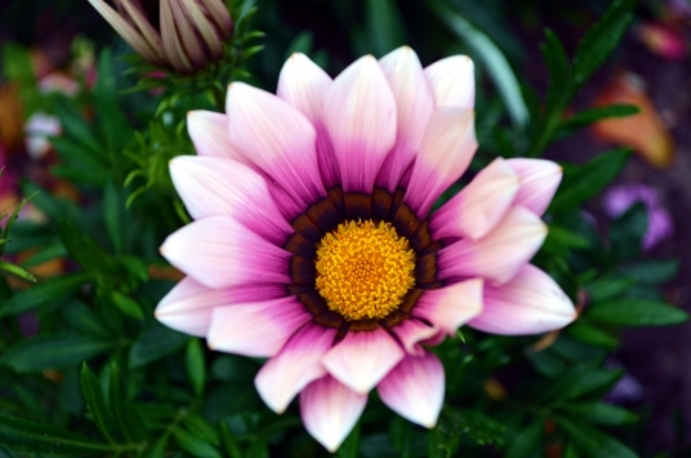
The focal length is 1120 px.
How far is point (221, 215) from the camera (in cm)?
20.0
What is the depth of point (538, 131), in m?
0.283
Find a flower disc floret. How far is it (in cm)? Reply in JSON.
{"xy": [364, 269], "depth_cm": 22.5}
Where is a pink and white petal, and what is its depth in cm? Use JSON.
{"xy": [407, 112], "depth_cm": 20.7}
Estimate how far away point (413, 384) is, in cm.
19.2
